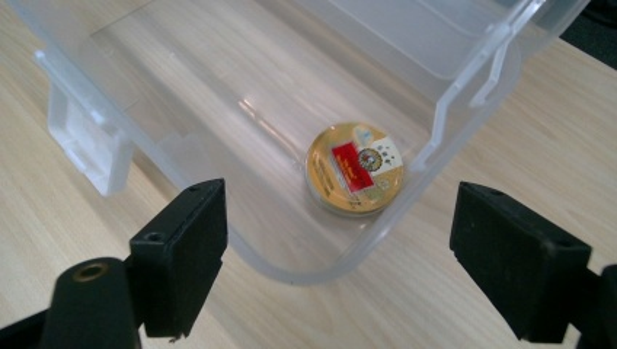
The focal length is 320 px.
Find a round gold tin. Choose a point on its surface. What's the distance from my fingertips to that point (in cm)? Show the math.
Where the fingertips would meet: at (333, 192), depth ≈ 11.2 cm
Round gold tin: at (354, 169), depth ≈ 22.9 cm
Ahead = object depth - fingertip depth = 22.9 - 11.2 = 11.7 cm
Right of the fingertips ≈ 2.5 cm
Down from the fingertips ≈ -1.0 cm
Straight-line distance = √(ahead² + right² + down²) = √(11.7² + 2.5² + (-1.0)²) = 12.0 cm
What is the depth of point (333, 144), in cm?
23.5
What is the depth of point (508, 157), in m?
0.27
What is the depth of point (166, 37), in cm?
30.4
